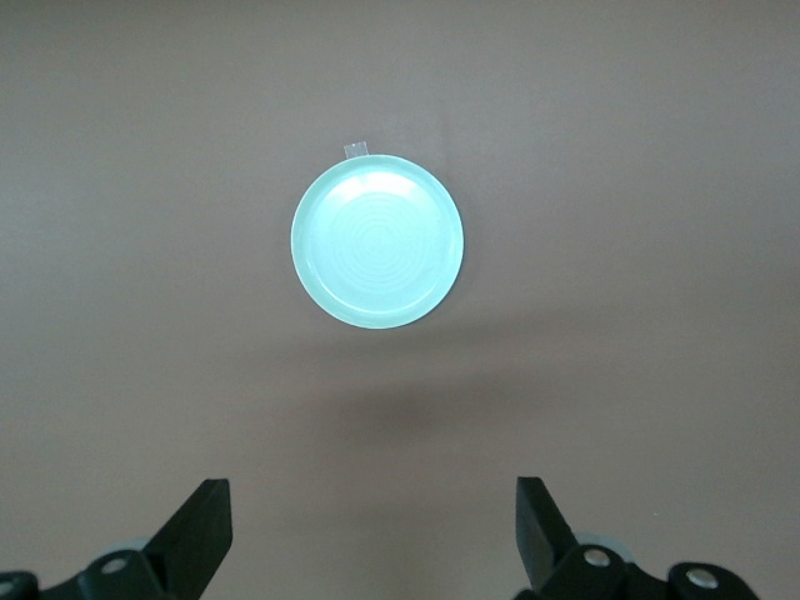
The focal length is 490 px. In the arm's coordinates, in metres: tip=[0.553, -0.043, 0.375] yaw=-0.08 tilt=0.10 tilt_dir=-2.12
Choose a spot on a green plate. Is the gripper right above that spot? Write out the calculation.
Green plate: pixel (379, 241)
Going straight down, the gripper lands at: (410, 299)
Error right in the picture ~ -0.033 m
Error up in the picture ~ 0.065 m
Picture right, in the arm's axes = (cos(yaw), sin(yaw)) = (cos(-0.08), sin(-0.08)) = (0.997, -0.080)
Picture up, in the arm's axes = (-sin(yaw), cos(yaw)) = (0.080, 0.997)
Move = error right * picture right + error up * picture up = -0.033 * (0.997, -0.080) + 0.065 * (0.080, 0.997) = (-0.028, 0.067) m
Target = tip + move = (0.553, -0.043) + (-0.028, 0.067) = (0.525, 0.024) m
Length of the move = sqrt((-0.028)**2 + 0.067**2) = 0.073 m
Lined up (within 0.02 m)? 0.073 >= 0.02, so no
